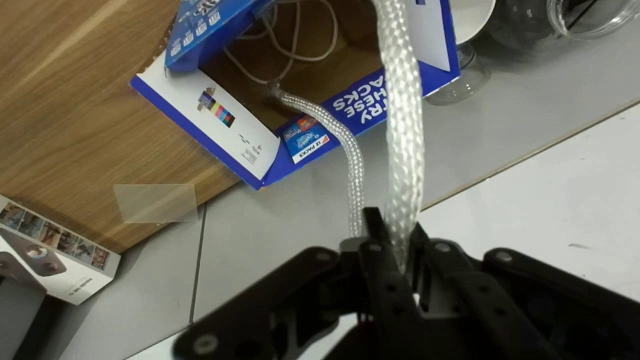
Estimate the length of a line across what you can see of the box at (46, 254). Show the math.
Real size ≈ 12.5 cm
Endpoints: (31, 286), (61, 226)
Size in the image = √((61 - 31)² + (286 - 226)²) = 67 px
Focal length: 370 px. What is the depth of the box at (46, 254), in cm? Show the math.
Distance = focal length · real size / size in the image = 370 · 12.5 / 67 = 69.0 cm
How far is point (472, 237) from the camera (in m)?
0.394
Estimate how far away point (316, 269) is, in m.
0.112
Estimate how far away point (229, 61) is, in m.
0.535
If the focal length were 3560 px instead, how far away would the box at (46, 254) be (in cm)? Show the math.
Distance = focal length · real size / size in the image = 3560 · 12.5 / 67 = 664.2 cm
